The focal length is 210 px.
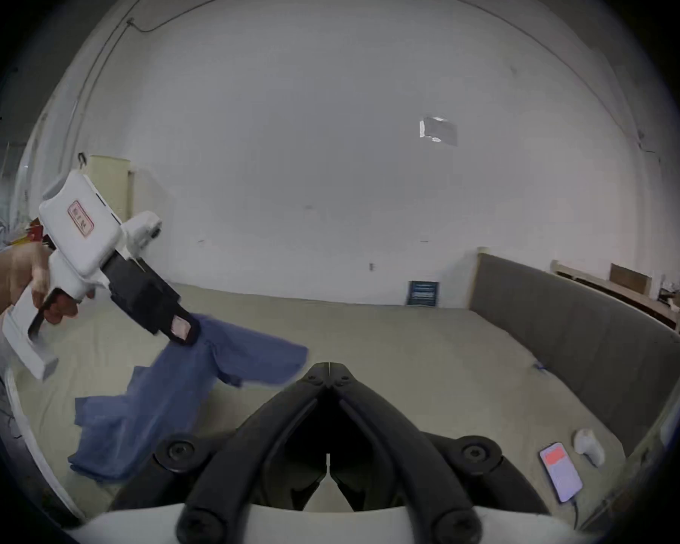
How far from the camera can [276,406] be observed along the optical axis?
68 mm

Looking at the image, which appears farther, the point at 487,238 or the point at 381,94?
the point at 487,238

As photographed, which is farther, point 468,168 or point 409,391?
point 468,168

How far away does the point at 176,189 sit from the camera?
988 mm

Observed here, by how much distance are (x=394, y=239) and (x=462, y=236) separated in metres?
0.399

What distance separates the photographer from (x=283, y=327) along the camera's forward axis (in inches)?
30.03

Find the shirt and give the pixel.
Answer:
[158,405]

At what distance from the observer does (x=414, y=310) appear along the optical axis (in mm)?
998

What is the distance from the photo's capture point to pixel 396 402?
42.6 cm

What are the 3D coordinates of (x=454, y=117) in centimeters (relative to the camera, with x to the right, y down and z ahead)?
(66.3, -87.1, 90.0)

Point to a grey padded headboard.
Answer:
(565, 332)

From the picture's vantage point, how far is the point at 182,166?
0.956 meters

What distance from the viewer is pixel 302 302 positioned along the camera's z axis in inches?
40.67

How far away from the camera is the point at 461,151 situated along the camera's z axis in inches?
37.38

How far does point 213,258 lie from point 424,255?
117.4 centimetres

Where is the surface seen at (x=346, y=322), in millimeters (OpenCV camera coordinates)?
(27, 202, 849)

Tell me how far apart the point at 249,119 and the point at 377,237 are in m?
0.961

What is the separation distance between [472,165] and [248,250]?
1.339 meters

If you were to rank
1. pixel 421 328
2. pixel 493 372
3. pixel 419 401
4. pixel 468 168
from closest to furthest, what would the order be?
pixel 419 401
pixel 493 372
pixel 421 328
pixel 468 168
